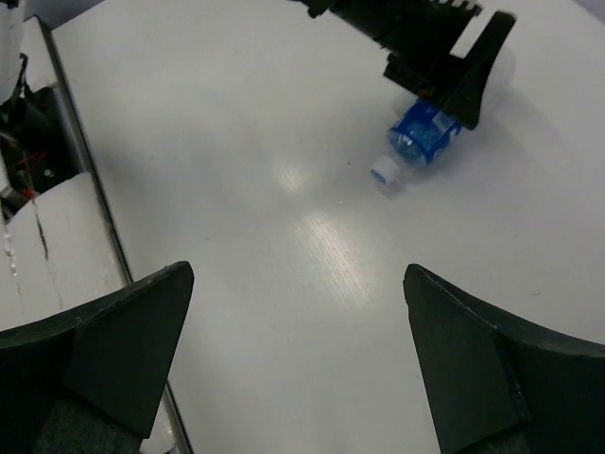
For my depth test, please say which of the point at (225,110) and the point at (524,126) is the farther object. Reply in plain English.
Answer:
The point at (225,110), by depth.
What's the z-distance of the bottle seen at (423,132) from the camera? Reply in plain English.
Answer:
The camera is 16.1 in from the bottle seen at (423,132).
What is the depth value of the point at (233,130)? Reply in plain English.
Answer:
20.9 in.
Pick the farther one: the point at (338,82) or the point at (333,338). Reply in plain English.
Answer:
The point at (338,82) is further away.
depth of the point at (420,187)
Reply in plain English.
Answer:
It's 17.7 in away.
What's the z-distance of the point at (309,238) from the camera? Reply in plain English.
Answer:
About 17.9 in from the camera.
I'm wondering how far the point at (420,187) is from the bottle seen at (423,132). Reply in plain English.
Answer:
roughly 2.7 in
